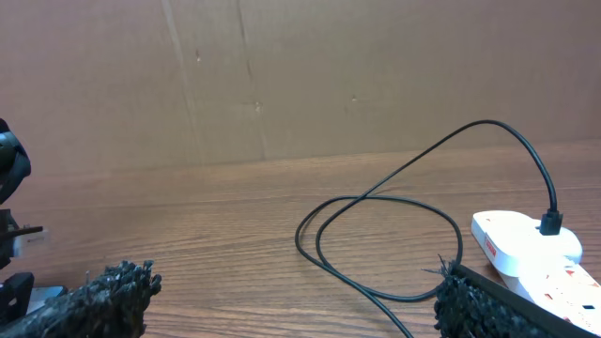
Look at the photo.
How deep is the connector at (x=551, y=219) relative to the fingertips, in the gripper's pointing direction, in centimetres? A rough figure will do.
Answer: I'd say 17 cm.
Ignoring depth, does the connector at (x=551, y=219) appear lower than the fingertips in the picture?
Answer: No.
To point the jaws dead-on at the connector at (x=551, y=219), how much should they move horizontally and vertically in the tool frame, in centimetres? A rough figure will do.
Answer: Shift 24 cm right and 9 cm down.
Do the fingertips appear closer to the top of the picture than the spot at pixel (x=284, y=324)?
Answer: Yes.
